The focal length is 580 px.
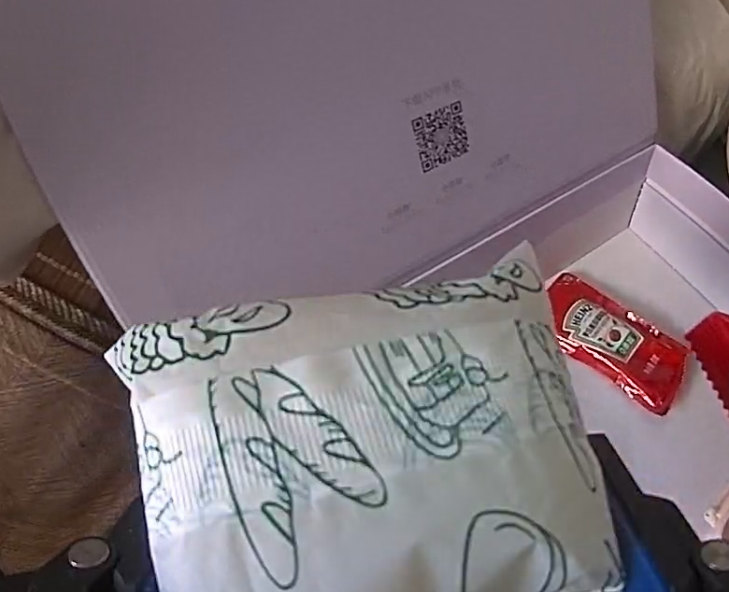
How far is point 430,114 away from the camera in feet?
0.55

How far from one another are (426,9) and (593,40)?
0.239 feet

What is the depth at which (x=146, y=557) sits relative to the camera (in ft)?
0.25

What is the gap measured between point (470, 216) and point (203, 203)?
91mm

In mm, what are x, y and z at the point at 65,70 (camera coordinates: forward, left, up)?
(117, 73, 53)

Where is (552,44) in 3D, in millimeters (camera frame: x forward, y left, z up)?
(174, -63, 85)

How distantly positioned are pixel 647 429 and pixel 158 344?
19.4 cm

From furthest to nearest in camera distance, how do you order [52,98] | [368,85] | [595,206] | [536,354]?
[595,206]
[368,85]
[52,98]
[536,354]

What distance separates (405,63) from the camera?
0.15 m

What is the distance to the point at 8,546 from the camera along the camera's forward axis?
0.19m

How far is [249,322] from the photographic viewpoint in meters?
0.09

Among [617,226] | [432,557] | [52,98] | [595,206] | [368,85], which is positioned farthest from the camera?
[617,226]

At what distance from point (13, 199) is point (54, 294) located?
0.225 ft

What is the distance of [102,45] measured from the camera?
118 mm

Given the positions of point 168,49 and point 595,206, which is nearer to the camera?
point 168,49

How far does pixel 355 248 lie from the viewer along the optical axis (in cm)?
17.7

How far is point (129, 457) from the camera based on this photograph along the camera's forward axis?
0.20 m

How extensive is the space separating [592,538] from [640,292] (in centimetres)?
19.5

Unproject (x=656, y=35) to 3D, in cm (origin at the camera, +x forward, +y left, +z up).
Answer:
(20.9, -12.6, 11.4)

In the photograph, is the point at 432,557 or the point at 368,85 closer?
the point at 432,557

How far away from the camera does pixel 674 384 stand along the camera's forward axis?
20.9 cm

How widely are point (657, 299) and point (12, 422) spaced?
27.3 centimetres
